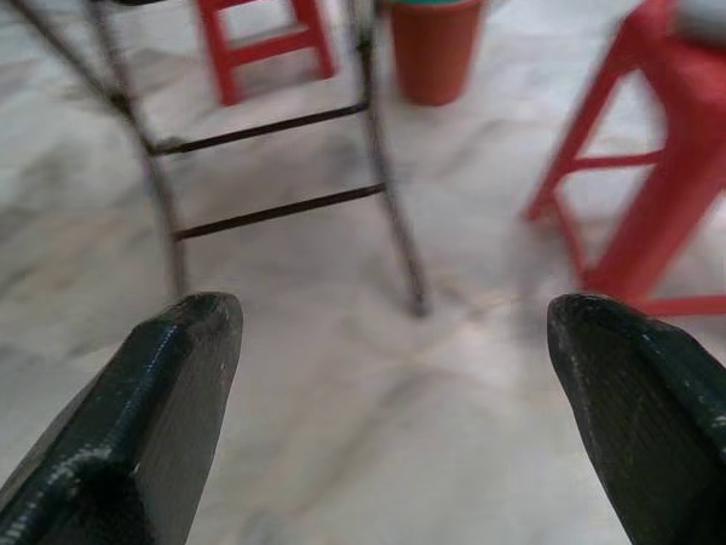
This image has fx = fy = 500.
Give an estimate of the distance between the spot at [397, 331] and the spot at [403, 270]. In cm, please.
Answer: 11
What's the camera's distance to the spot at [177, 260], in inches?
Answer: 32
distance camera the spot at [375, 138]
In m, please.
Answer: 0.78
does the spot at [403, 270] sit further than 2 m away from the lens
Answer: nope
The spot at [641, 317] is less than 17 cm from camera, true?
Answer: yep
